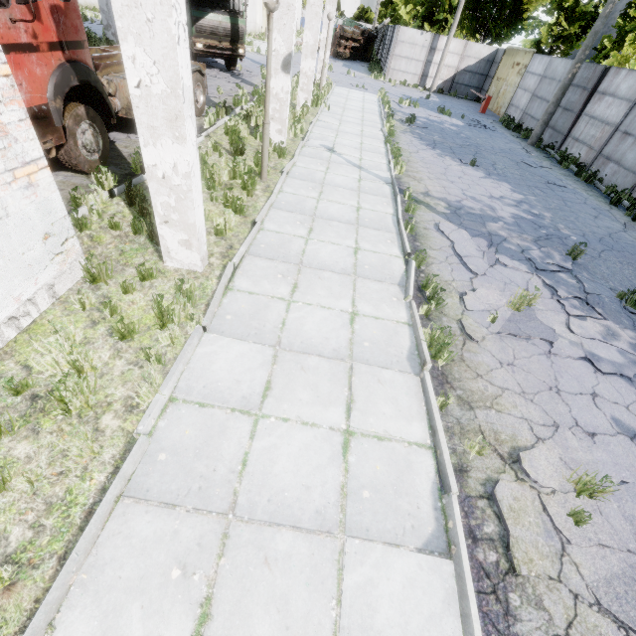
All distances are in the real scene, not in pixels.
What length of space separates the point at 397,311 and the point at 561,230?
7.25 meters

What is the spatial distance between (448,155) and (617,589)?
1397 centimetres

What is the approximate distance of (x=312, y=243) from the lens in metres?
6.32

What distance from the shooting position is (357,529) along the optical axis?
2.88 m

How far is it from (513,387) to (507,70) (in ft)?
99.6

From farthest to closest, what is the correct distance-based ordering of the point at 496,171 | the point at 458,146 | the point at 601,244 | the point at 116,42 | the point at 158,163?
the point at 116,42
the point at 458,146
the point at 496,171
the point at 601,244
the point at 158,163

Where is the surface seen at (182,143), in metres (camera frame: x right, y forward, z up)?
(-1.64, 3.84, 2.11)

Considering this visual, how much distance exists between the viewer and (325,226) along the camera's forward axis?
695cm

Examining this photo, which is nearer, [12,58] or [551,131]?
[12,58]

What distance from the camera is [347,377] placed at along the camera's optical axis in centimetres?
409

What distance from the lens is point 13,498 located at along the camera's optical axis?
2.63 meters

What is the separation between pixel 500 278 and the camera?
21.4ft

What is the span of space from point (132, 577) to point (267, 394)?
6.19 ft

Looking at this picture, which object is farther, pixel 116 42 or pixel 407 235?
pixel 116 42

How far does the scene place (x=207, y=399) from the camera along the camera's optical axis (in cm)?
350

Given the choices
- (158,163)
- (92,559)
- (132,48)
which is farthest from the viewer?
(158,163)

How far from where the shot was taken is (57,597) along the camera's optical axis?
2184 millimetres

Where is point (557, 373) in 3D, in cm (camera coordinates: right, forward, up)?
(360, 477, -83)

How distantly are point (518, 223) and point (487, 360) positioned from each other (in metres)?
6.15

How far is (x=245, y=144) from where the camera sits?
9828 mm

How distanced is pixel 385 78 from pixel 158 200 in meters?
32.0

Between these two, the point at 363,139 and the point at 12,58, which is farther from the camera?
the point at 363,139

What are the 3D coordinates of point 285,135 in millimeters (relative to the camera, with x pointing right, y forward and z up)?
(-1020, 10047, 5761)
